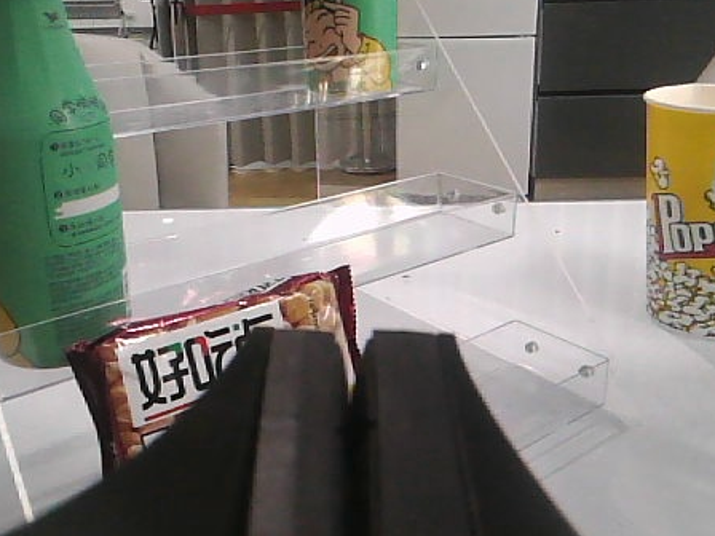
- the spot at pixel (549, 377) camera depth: 55.5 cm.
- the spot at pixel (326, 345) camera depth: 11.2 cm.
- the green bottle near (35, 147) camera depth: 33.2 cm.
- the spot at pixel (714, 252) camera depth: 57.1 cm.
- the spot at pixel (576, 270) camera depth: 74.4 cm.
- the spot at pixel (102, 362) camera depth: 33.2 cm.
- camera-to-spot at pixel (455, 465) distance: 8.4 cm.
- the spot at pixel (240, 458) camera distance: 8.3 cm.
